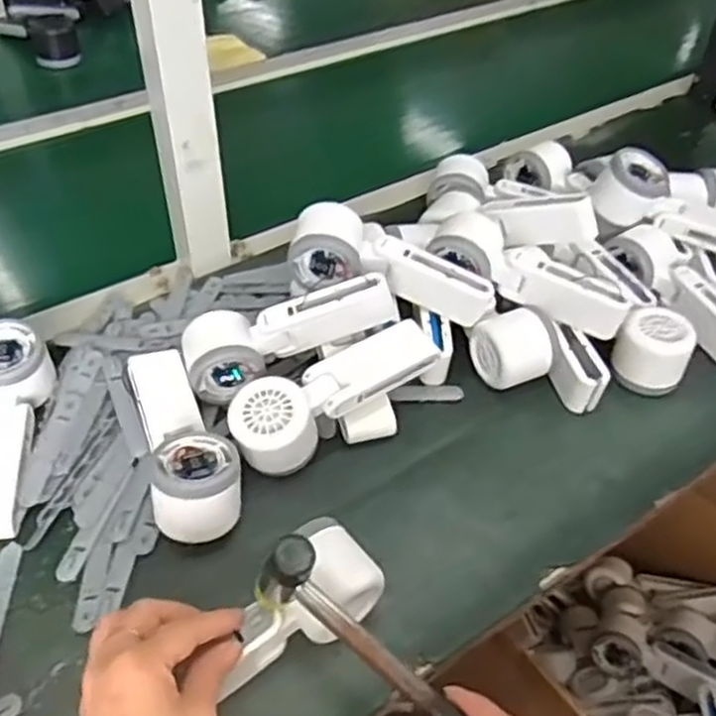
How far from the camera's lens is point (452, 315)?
2.052 feet

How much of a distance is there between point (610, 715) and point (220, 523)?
0.601 metres

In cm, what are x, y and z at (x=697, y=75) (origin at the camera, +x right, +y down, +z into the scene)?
(45.4, -37.7, 102.1)

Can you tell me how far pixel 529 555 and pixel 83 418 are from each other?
34.0 cm

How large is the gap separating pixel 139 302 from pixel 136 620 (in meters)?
0.346

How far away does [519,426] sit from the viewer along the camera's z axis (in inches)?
23.94

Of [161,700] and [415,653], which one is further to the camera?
[415,653]

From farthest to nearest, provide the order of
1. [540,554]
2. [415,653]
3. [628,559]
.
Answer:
[628,559] > [540,554] > [415,653]

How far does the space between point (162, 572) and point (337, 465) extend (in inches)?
5.76

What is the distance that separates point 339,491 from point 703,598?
677 mm

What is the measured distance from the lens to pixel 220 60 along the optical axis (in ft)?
3.682

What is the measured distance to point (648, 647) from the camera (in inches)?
35.45

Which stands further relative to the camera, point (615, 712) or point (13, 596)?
point (615, 712)

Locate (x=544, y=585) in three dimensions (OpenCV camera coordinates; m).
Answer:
(0.125, 0.153, 0.513)

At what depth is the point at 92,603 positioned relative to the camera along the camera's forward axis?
486mm

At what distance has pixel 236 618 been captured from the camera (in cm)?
43.2

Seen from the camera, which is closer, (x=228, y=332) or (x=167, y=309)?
(x=228, y=332)

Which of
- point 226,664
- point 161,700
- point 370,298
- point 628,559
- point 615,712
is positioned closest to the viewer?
point 161,700

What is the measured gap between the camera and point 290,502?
1.799ft

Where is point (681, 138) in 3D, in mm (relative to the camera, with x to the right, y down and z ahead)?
(416, -282, 982)

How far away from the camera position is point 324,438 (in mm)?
586

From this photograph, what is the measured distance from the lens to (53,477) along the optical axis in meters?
0.540

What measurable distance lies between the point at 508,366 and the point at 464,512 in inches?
4.93
